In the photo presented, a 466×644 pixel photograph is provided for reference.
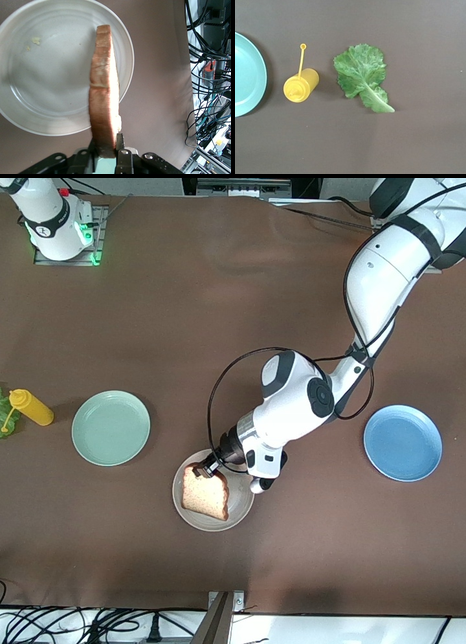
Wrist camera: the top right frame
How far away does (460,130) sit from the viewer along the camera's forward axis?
2.075ft

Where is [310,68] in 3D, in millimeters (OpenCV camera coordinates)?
(-92, -43, 610)

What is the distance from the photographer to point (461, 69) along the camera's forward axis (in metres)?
0.608

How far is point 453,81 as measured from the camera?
61.3cm

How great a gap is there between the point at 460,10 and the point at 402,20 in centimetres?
12.8

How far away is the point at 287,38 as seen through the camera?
0.598 metres

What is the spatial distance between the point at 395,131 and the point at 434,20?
27.0cm

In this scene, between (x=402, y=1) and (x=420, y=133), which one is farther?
(x=420, y=133)

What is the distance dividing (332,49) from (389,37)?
131mm

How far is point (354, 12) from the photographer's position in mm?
589

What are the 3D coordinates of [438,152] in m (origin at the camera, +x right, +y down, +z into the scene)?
(0.215, 0.160, 0.642)

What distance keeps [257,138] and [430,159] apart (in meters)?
0.424

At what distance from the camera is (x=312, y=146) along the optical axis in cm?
64.2

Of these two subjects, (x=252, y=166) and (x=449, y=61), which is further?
(x=252, y=166)

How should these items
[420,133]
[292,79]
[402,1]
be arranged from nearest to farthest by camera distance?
[292,79] → [402,1] → [420,133]

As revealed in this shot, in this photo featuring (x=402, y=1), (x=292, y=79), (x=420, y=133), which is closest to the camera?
(x=292, y=79)

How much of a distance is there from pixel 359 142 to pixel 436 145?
18.8cm

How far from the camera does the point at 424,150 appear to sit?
2.104 feet

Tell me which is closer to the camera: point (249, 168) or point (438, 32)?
point (438, 32)

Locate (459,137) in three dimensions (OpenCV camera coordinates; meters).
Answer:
(0.263, 0.121, 0.635)

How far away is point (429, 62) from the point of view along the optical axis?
23.87 inches

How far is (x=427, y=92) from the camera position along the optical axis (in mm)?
618

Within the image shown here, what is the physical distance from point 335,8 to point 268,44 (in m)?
0.170
